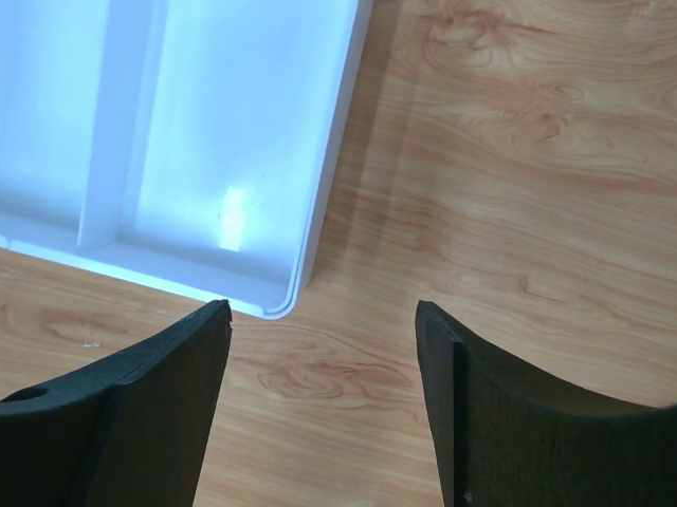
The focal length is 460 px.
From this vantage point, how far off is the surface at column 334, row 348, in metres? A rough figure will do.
0.24 m
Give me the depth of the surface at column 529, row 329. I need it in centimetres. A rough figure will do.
23 cm
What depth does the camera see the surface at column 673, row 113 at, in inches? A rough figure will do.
8 in
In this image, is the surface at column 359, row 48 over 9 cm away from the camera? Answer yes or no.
yes
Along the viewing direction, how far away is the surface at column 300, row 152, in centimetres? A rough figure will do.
22 cm
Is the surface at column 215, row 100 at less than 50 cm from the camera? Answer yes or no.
yes
